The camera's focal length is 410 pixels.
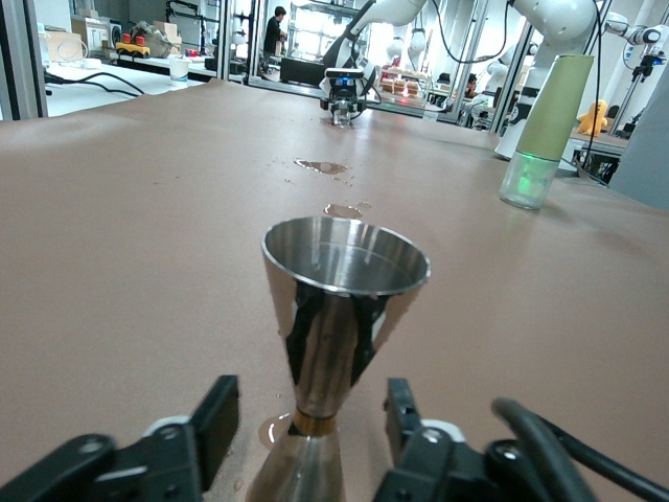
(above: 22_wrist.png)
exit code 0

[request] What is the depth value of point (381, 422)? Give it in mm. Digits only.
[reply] 214
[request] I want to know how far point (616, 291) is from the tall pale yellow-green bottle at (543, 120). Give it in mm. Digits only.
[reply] 314
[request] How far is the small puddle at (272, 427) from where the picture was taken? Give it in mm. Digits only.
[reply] 198
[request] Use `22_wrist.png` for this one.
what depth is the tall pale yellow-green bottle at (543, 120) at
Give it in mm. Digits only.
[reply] 621
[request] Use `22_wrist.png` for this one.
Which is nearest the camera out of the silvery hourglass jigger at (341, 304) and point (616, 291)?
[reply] silvery hourglass jigger at (341, 304)
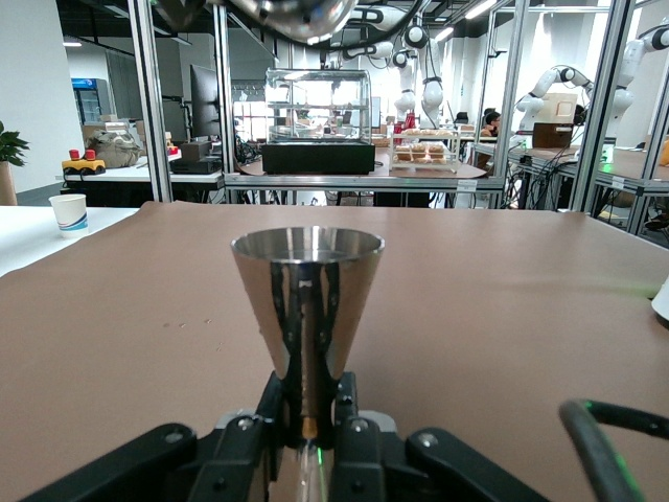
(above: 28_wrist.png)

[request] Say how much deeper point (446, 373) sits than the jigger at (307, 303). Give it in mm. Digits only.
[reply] 309
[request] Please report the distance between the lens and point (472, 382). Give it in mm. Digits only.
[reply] 400
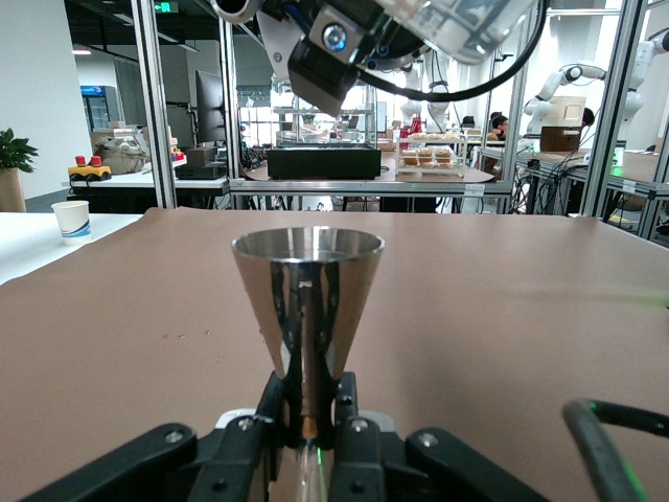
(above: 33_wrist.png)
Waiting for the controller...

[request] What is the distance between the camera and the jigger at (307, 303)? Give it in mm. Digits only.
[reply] 103
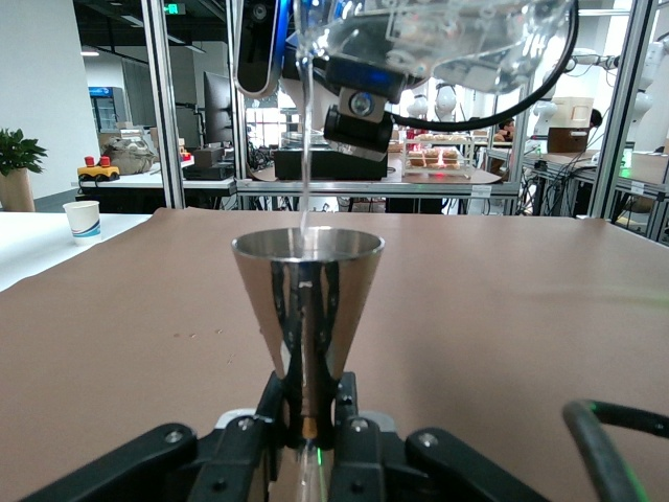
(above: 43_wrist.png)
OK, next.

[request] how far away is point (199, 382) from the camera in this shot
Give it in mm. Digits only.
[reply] 403
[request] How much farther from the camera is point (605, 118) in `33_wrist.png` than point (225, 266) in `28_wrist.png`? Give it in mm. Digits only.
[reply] 313
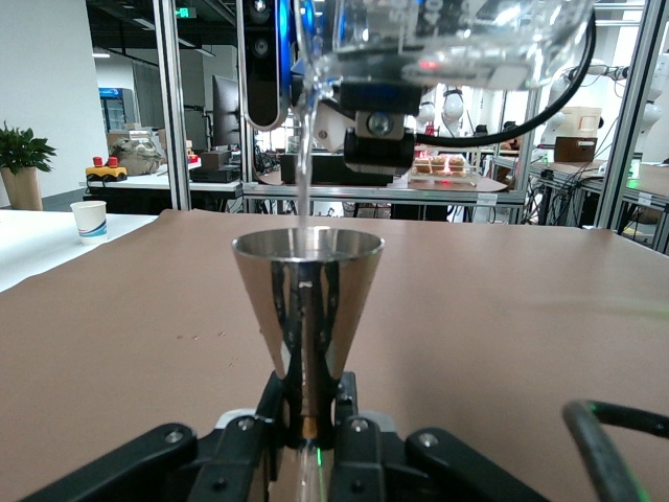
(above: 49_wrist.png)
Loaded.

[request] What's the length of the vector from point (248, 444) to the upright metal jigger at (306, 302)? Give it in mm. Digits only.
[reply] 42
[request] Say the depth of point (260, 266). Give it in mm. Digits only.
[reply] 104
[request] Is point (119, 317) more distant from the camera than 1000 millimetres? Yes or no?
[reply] no
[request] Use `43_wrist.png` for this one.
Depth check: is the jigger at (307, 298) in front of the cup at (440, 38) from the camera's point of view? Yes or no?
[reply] yes
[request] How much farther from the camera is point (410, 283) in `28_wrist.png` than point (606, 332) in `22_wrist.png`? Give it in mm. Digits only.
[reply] 288
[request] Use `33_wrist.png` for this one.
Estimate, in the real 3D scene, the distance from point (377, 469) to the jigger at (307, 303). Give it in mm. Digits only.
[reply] 42
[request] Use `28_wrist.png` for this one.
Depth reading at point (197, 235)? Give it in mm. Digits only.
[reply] 861
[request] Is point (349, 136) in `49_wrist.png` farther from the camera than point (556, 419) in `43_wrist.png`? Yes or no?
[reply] no
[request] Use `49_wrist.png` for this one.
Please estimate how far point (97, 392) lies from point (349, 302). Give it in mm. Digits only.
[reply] 381
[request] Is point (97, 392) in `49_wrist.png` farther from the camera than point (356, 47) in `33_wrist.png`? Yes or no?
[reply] yes
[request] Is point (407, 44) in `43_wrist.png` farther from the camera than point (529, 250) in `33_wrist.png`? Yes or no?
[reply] no
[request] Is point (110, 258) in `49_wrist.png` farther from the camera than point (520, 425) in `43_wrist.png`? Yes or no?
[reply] yes
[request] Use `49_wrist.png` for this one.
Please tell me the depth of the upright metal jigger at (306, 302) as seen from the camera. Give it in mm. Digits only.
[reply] 104
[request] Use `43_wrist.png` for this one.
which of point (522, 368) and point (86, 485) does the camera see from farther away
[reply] point (522, 368)
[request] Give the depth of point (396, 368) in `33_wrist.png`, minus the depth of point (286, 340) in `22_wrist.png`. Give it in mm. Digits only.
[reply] 308
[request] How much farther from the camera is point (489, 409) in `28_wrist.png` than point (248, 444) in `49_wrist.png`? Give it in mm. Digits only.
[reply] 254
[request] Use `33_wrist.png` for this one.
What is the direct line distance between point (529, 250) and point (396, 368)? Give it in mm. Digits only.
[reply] 521
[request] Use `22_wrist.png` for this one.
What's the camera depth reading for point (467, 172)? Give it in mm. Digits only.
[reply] 850
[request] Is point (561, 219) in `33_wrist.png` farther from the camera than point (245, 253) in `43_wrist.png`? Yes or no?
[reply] yes
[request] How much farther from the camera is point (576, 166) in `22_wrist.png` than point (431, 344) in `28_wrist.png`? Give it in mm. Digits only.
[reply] 648
